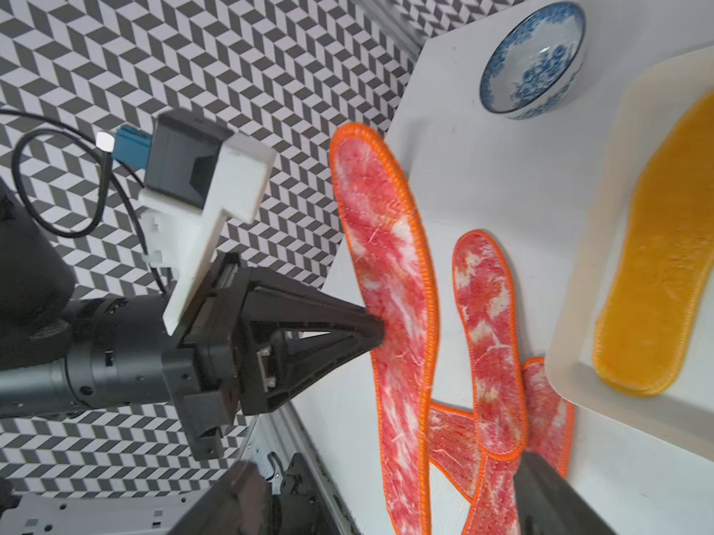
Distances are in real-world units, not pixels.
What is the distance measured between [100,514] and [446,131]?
54.6cm

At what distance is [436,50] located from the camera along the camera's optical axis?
621 millimetres

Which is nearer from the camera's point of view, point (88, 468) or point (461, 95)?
point (461, 95)

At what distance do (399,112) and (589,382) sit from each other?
1.730 feet

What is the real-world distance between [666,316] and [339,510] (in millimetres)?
424

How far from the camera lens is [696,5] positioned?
314 mm

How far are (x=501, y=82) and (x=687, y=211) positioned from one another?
252 millimetres

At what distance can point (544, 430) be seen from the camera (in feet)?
0.962

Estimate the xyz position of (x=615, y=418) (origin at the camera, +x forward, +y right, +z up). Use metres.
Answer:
(0.246, 0.184, -0.100)

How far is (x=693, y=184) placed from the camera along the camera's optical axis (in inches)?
10.33

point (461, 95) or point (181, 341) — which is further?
point (461, 95)

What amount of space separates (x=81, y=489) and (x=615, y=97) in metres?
0.953

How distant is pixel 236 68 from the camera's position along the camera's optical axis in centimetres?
58.1

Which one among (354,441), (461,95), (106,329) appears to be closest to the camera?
(106,329)

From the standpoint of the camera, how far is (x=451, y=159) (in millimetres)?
497

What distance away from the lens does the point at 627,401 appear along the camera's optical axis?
0.259 m

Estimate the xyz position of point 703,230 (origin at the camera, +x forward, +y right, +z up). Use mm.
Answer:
(250, 251, 26)

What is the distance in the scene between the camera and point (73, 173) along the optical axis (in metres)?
0.506

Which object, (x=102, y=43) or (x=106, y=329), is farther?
(x=102, y=43)

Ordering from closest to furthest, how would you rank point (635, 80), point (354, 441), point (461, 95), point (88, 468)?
point (635, 80), point (354, 441), point (461, 95), point (88, 468)

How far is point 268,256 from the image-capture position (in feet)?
2.274

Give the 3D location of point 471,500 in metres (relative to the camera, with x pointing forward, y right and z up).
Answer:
(0.330, 0.108, -0.205)

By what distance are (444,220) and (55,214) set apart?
55.3 cm
